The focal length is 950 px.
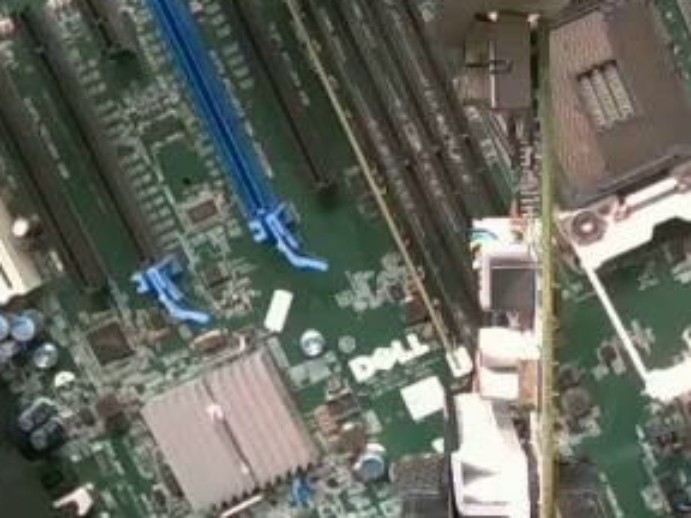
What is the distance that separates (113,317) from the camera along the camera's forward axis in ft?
1.06

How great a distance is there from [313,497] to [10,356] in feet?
0.36

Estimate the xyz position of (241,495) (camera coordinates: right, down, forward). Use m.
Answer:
(-0.034, 0.077, 0.320)

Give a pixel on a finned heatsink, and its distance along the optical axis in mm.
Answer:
(226,423), 316 mm

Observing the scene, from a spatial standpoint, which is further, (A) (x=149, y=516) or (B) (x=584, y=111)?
(A) (x=149, y=516)

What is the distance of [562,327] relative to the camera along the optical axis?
31.2cm

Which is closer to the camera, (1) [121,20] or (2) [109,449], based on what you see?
(1) [121,20]

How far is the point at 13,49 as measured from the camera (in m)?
0.31

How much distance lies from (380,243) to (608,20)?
0.10m

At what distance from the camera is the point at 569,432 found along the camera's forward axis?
31.9cm

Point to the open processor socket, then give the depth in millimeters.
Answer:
(622, 99), 296 millimeters

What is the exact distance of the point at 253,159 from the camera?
307 mm

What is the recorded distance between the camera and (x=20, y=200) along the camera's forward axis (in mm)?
316

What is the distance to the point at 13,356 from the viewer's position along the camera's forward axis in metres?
0.32

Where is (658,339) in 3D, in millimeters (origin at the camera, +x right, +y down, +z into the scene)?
(105, 27, 311)

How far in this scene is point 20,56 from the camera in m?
0.31

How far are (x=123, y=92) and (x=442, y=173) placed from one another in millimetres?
106
